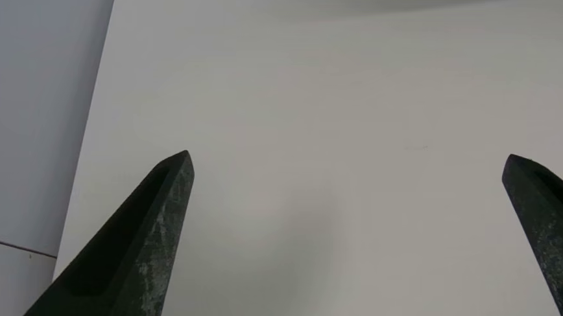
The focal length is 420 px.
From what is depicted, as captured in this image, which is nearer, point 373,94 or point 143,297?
point 143,297

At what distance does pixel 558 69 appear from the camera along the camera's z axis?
0.295 metres

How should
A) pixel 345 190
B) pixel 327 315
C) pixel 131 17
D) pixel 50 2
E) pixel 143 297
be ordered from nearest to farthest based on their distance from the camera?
pixel 143 297
pixel 327 315
pixel 345 190
pixel 50 2
pixel 131 17

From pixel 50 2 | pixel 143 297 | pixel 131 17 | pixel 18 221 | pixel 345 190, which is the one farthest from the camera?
pixel 131 17

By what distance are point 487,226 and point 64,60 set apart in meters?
0.366

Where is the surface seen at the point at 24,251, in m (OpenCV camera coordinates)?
(-0.189, 0.070, 0.321)

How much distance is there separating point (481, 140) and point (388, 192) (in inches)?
3.03

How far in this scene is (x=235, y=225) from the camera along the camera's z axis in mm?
304

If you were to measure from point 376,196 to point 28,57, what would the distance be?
0.286 m

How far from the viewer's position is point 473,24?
0.330 metres

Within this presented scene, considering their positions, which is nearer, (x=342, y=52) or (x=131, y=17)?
(x=342, y=52)

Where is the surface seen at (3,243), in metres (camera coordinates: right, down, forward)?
(-0.195, 0.061, 0.308)

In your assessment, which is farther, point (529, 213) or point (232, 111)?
point (232, 111)

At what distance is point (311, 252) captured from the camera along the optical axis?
28.2 centimetres

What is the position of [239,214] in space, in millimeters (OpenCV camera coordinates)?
(-30, 41, 307)

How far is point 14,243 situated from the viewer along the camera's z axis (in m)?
0.314

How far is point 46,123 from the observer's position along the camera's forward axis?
13.99 inches

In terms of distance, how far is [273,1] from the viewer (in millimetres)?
391

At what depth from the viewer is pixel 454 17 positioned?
0.337 meters

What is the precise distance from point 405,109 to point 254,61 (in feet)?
0.445

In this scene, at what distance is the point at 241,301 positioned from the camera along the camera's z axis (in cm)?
27.9

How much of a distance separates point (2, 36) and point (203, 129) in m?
0.154

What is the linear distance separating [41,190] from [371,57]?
282 mm
